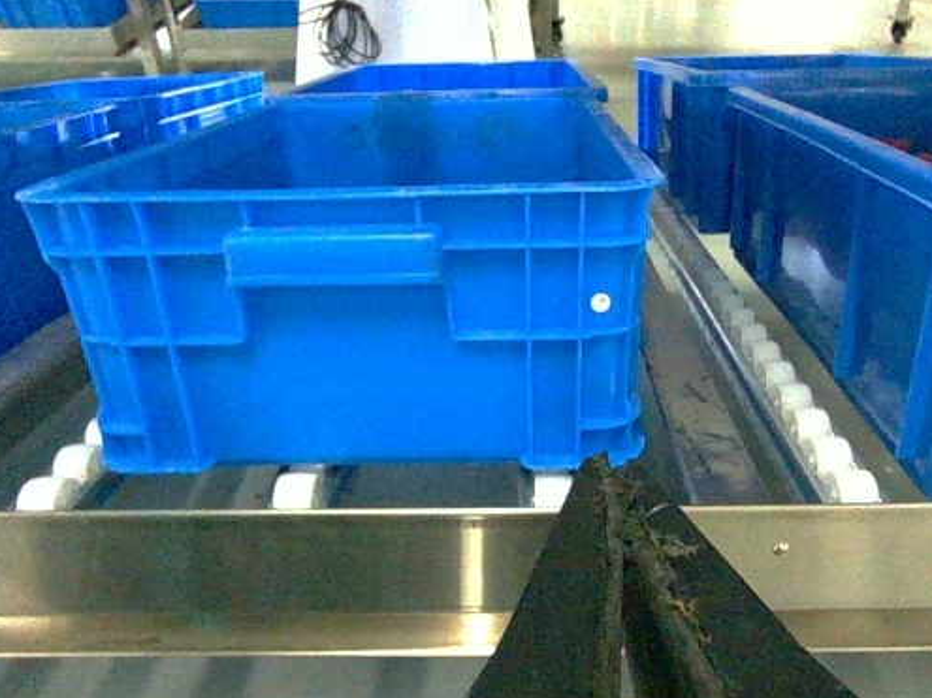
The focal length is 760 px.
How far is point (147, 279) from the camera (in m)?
0.376
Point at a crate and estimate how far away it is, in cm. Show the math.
Position in the image: (334, 277)
Edges: (65, 285), (641, 279)
Span in pixels = sqrt((641 - 65)^2 + (285 - 279)^2) = 576 px
Physical span: about 29.3 cm
Depth = focal length * physical span / span in pixels = 760 * 29.3 / 576 = 38.7 cm
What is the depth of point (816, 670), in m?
0.066
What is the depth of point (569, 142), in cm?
74.7
